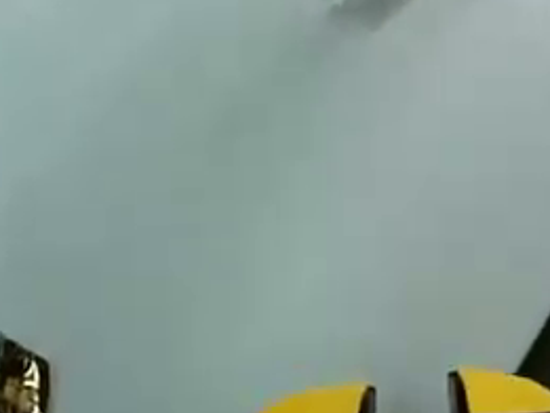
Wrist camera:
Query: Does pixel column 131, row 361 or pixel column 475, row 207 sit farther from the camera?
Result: pixel column 131, row 361
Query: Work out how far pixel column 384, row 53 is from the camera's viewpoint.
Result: roughly 18.8 cm
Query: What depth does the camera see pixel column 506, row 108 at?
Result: roughly 15.4 cm
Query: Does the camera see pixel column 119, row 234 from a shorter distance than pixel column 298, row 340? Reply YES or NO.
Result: NO
